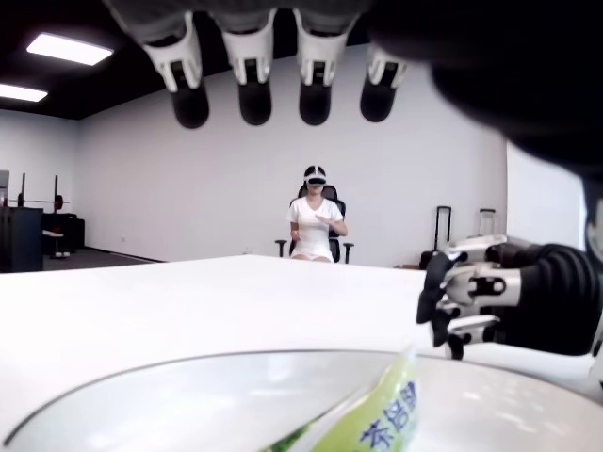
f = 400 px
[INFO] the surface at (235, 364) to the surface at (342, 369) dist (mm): 48
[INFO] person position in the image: (317, 224)
